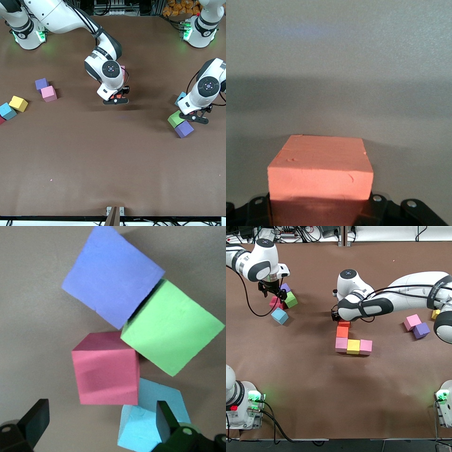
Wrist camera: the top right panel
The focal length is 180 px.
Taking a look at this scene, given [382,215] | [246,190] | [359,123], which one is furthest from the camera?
[246,190]

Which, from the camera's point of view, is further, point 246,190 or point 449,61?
point 246,190

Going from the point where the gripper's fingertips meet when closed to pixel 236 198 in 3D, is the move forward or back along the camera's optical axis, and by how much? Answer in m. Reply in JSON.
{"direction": "forward", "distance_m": 0.019}

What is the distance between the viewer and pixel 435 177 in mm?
168

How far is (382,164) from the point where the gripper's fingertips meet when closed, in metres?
0.055

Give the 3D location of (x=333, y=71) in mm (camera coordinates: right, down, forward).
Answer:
(-4, -33, 145)

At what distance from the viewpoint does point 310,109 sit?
0.506 ft

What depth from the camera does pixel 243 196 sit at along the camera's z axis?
18.1 cm

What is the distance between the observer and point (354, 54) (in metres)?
0.142

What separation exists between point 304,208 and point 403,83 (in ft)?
0.383

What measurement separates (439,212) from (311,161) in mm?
147

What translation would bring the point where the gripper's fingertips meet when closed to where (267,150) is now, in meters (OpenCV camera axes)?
(-0.052, -0.026, 0.002)

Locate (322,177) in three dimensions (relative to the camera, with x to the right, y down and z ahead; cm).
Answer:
(-1.0, 3.9, 10.9)

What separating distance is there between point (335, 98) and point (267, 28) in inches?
2.97

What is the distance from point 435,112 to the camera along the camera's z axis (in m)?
0.152

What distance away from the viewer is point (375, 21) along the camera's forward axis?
13.5 centimetres

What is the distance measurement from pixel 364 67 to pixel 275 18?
7.7cm

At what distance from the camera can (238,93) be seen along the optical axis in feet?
0.499

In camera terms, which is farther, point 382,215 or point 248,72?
point 248,72

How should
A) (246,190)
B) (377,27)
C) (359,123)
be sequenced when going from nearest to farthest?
1. (377,27)
2. (359,123)
3. (246,190)

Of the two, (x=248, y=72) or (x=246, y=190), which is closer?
(x=248, y=72)

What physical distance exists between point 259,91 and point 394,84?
111 millimetres

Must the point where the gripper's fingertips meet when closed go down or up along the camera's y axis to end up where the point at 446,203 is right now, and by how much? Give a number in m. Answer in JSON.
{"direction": "down", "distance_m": 0.027}

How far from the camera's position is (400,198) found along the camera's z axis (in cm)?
17.5

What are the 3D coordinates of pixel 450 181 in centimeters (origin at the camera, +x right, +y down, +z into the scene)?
(10.3, 6.4, 16.9)

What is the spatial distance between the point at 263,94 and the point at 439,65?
143 millimetres

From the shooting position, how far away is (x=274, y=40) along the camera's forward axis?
140mm
